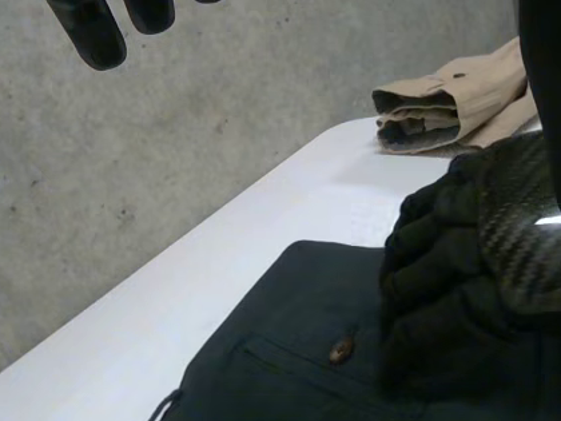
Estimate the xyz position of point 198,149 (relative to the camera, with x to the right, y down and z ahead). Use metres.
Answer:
(-0.123, -0.093, 0.797)

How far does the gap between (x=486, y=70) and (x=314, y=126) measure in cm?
42.4

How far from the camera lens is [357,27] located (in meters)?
1.04

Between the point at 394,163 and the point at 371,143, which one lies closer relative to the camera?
the point at 394,163

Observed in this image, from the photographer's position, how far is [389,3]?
1109 millimetres

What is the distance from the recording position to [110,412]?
0.44 m

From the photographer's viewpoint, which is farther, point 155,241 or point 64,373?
point 155,241

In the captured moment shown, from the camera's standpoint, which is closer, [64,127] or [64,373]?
[64,373]

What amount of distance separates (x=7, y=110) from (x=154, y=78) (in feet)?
0.66

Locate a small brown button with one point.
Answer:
(342, 348)

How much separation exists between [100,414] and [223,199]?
0.43 m

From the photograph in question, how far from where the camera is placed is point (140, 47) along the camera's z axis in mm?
736

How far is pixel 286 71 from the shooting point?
913 mm

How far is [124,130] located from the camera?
0.72 meters

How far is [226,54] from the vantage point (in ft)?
2.72

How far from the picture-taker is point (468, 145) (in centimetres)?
57.0

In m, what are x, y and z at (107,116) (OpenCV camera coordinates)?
(-0.229, -0.125, 0.705)

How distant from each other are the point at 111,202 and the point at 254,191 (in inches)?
8.40
